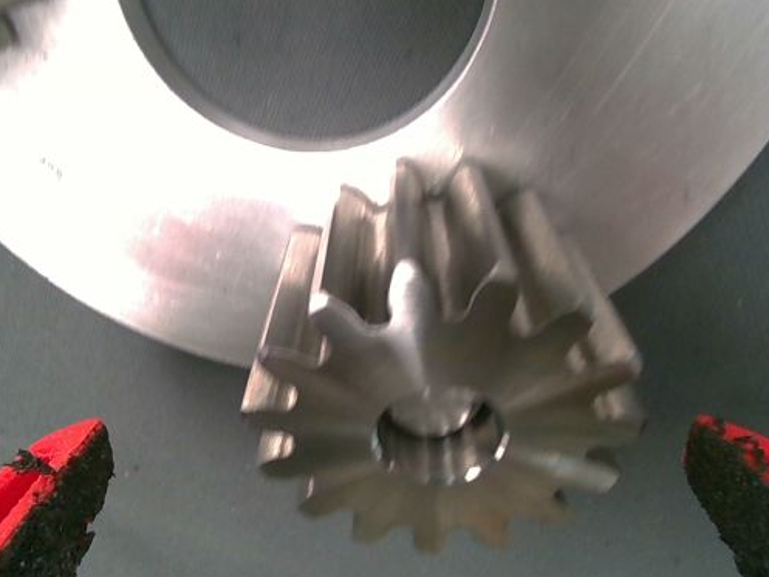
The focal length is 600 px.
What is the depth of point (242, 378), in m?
0.121
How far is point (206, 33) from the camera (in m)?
0.084
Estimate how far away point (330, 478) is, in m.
0.081
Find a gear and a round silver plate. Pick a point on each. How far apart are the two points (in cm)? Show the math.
Gear: at (444, 364), depth ≈ 7.0 cm
Round silver plate: at (641, 54), depth ≈ 7.7 cm
Offset in the image plane ≈ 4.7 cm
Depth offset = 7.7 - 7.0 = 0.7 cm
Straight-line distance = √(offset in the image plane² + depth offset²) = √(4.7² + 0.7²) = 4.8 cm
